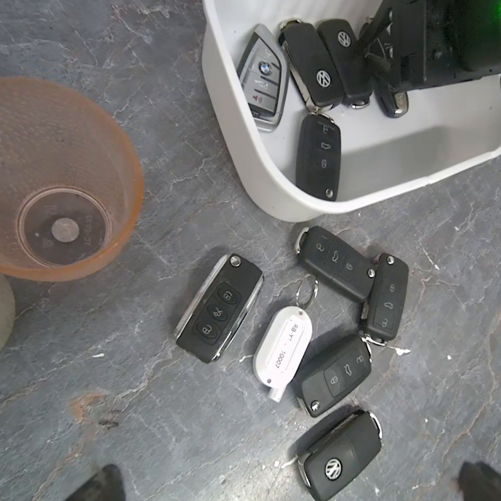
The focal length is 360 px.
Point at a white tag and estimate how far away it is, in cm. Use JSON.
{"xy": [287, 335], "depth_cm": 24.5}
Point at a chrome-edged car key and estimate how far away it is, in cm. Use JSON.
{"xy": [227, 293], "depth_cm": 22.4}
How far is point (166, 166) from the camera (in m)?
0.236
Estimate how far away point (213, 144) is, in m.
0.252
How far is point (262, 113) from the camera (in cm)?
25.4
